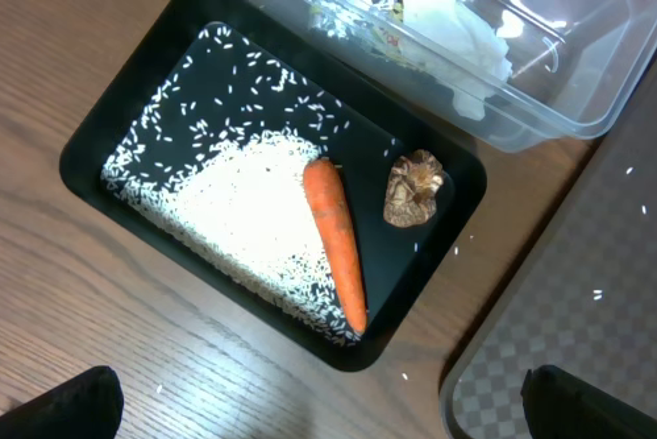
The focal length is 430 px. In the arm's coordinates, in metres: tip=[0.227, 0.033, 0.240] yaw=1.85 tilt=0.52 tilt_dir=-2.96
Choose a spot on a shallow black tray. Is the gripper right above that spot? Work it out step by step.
Shallow black tray: pixel (396, 268)
Where the gripper would land: (307, 299)
Offset right in the image: about 0.072 m
Offset up in the image: about 0.025 m
Image right, in the arm's axes = (cos(yaw), sin(yaw)) = (cos(1.85), sin(1.85)) = (-0.276, 0.961)
Image up, in the arm's axes = (-sin(yaw), cos(yaw)) = (-0.961, -0.276)
Move = offset right * image right + offset up * image up = 0.072 * (-0.276, 0.961) + 0.025 * (-0.961, -0.276) = (-0.044, 0.062) m
New position = tip + move = (0.227, 0.033) + (-0.044, 0.062) = (0.183, 0.095) m
Distance to move = sqrt((-0.044)^2 + 0.062^2) = 0.076 m
Lined up (within 0.02 m)? 0.076 >= 0.02, so no
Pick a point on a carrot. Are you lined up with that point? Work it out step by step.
Carrot: pixel (320, 179)
Where the gripper would land: (307, 299)
Offset right in the image: about 0.009 m
Offset up in the image: about 0.092 m
Image right, in the arm's axes = (cos(yaw), sin(yaw)) = (cos(1.85), sin(1.85)) = (-0.276, 0.961)
Image up, in the arm's axes = (-sin(yaw), cos(yaw)) = (-0.961, -0.276)
Move = offset right * image right + offset up * image up = 0.009 * (-0.276, 0.961) + 0.092 * (-0.961, -0.276) = (-0.091, -0.017) m
New position = tip + move = (0.227, 0.033) + (-0.091, -0.017) = (0.136, 0.016) m
Distance to move = sqrt((-0.091)^2 + (-0.017)^2) = 0.093 m
Lined up (within 0.02 m)? 0.093 >= 0.02, so no
